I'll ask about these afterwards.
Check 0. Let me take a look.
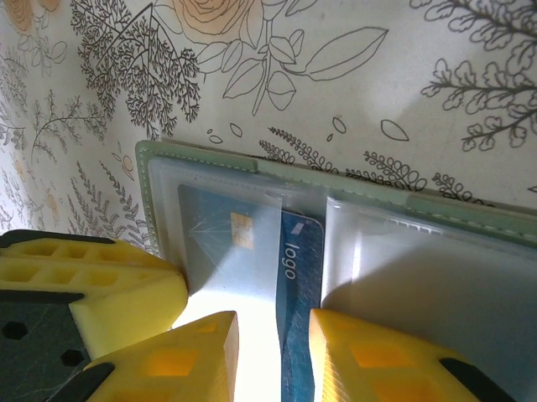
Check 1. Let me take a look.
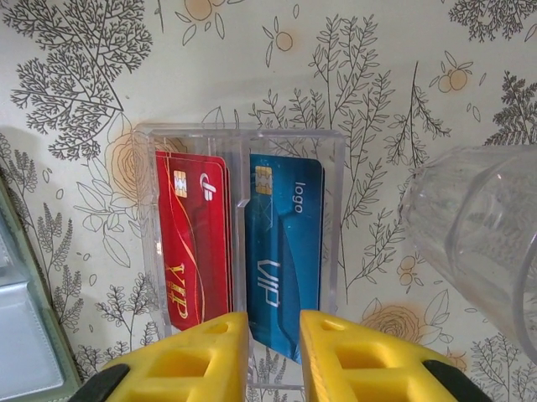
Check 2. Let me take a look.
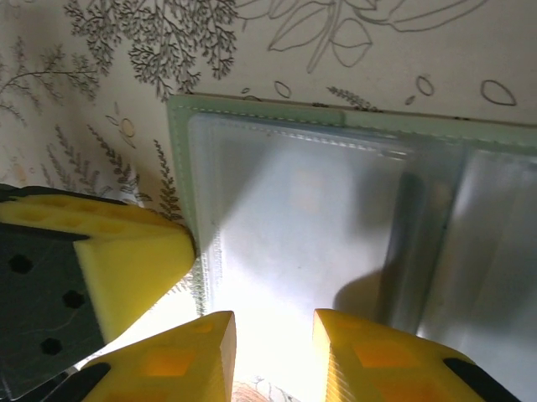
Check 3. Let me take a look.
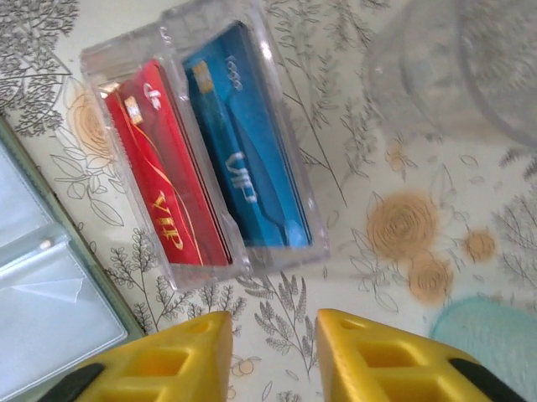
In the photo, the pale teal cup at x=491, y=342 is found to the right of the gripper.
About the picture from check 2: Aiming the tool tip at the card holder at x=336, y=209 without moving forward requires 16mm right and 34mm up.
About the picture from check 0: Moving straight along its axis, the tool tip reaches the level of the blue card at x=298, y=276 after 10mm.
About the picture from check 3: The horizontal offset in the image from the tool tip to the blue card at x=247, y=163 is 10mm left.
